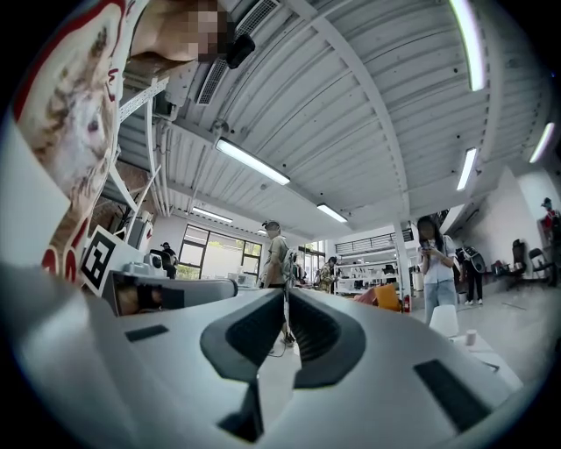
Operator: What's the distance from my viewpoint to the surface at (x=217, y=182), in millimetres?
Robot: 2861 mm
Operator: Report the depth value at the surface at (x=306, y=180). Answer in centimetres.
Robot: 265.2 cm
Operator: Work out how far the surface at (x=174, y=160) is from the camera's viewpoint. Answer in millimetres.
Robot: 2149 mm
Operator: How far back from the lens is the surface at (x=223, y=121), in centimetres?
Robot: 124.7 cm
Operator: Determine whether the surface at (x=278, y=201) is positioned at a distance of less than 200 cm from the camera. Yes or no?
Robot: no
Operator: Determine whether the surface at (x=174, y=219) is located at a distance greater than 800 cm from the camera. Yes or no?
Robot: no
